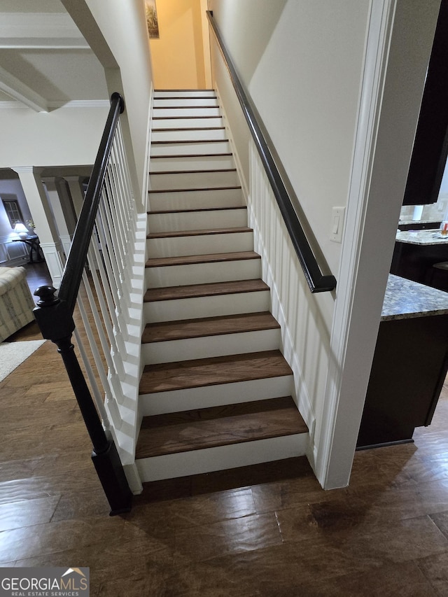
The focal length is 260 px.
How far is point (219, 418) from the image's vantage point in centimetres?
144

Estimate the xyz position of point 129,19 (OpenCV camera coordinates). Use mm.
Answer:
(-830, -2445, 2299)

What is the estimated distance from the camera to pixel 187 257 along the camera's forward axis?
2035 millimetres

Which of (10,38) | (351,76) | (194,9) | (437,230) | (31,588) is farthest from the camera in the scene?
(194,9)

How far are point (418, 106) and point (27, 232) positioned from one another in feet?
33.9

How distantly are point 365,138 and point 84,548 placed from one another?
1.81 m

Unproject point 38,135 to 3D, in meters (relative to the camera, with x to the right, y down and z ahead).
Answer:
(-2.63, -2.32, 3.73)

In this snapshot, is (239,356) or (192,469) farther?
(239,356)

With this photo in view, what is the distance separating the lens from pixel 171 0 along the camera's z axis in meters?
4.48

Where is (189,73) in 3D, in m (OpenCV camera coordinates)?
(-0.64, -4.17, 4.87)

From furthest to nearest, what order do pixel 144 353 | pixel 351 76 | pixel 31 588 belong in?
pixel 144 353 > pixel 31 588 > pixel 351 76

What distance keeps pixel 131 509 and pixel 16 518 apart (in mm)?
528

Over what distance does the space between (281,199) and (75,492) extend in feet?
5.73

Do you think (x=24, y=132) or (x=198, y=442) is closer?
(x=198, y=442)

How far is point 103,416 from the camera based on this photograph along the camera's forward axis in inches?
42.7

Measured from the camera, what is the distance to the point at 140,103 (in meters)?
2.60

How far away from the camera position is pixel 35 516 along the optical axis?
1203 millimetres

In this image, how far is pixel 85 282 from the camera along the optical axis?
1101mm

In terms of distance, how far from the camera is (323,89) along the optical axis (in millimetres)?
987

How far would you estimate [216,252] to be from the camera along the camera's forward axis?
7.01 ft

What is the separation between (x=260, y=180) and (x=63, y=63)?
2.60 metres

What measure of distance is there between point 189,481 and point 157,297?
106 cm

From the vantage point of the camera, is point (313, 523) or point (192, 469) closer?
point (313, 523)
